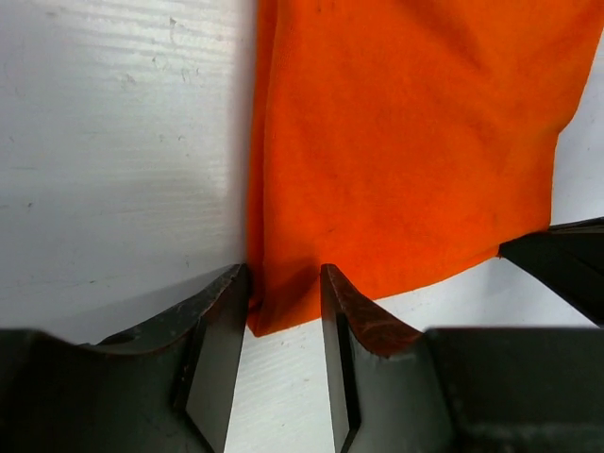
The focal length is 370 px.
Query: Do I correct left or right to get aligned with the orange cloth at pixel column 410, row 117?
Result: right
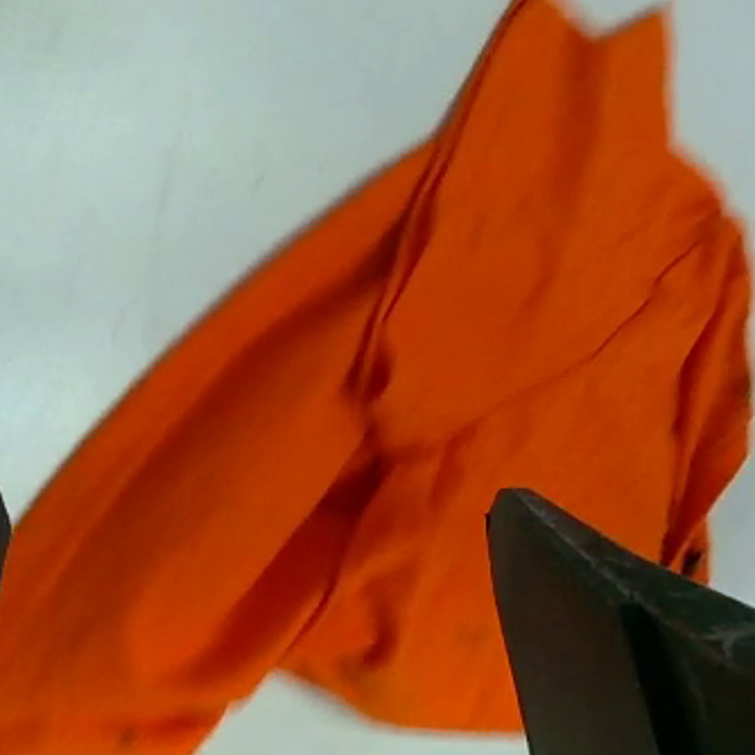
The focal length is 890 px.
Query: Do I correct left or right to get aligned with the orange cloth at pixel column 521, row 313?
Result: right
